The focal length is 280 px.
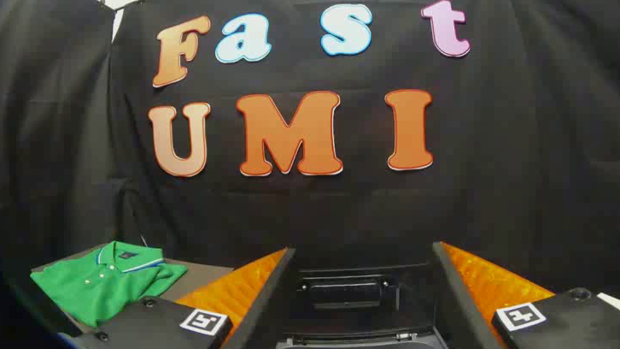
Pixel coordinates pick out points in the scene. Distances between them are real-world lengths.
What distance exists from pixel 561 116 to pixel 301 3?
116.3cm

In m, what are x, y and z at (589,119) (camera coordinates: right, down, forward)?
(0.976, -0.186, 0.599)

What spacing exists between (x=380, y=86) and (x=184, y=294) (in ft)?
2.959

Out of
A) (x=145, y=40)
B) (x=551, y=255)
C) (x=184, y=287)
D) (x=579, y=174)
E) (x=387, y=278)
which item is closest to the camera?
(x=184, y=287)

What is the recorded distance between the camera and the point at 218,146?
103.0 centimetres

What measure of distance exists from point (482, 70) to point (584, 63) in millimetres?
439

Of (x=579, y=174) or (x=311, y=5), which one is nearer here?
(x=579, y=174)

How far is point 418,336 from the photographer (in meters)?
0.515

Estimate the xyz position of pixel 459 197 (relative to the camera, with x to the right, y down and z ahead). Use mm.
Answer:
(526, 107, 896)

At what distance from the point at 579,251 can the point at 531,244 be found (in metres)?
0.231

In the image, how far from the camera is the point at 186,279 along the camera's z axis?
492mm

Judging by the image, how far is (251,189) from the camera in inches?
40.35

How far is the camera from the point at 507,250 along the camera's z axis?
0.881m

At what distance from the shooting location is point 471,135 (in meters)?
0.865

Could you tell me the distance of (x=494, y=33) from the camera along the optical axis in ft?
2.649

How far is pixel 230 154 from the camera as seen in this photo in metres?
1.024

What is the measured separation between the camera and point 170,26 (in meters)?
1.046

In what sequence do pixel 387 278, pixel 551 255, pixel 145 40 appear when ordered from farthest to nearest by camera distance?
1. pixel 145 40
2. pixel 551 255
3. pixel 387 278

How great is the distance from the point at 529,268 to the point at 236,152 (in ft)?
4.363

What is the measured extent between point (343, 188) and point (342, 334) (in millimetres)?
553

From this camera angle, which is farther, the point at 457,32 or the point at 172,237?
the point at 172,237

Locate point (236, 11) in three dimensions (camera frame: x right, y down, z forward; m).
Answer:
(-0.355, -0.770, 0.983)

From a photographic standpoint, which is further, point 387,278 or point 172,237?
point 172,237
